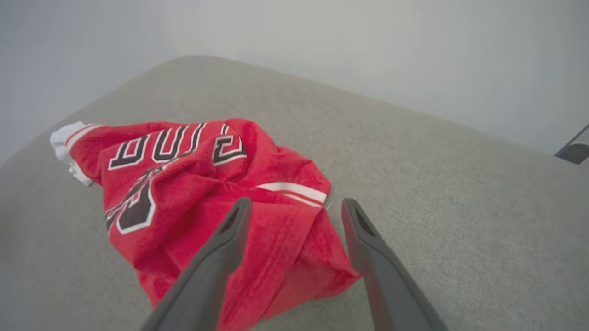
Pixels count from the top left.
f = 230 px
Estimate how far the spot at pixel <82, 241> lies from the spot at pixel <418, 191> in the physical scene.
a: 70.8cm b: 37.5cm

b

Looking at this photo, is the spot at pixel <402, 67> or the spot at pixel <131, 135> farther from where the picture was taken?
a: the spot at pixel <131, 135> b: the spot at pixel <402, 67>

b

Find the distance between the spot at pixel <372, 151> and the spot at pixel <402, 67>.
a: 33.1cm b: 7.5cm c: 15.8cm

a

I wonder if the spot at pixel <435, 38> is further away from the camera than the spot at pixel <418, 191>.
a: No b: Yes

b

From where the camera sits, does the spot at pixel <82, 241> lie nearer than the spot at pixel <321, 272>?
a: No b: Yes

a

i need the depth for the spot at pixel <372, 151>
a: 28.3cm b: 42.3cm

a

